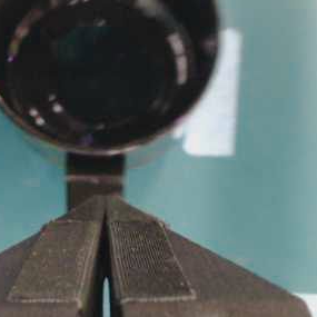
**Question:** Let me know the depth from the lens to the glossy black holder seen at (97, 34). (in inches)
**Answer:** 10.0 inches

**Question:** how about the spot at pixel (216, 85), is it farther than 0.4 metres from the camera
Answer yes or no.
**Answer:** no

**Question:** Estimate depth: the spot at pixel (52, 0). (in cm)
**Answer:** 23.9 centimetres

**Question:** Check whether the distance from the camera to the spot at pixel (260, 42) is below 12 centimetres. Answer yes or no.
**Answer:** no

